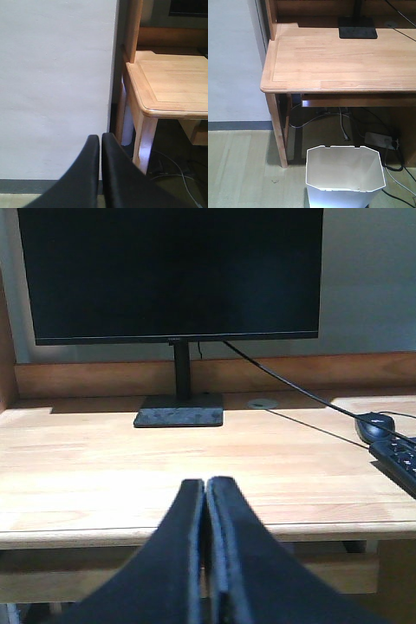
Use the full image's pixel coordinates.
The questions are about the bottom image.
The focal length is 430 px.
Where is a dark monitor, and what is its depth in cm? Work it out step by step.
Location: (172, 272)
Opposite edges: (32, 317), (318, 317)
Size in pixels = 318 - 32 = 286 px
Physical size ~ 53.7 cm
Distance = focal length * physical size / size in pixels = 430 * 53.7 / 286 = 80.7 cm
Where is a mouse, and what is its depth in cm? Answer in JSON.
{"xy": [374, 425], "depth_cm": 69.2}
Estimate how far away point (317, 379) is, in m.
1.014
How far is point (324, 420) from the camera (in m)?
0.837
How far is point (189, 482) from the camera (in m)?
0.114
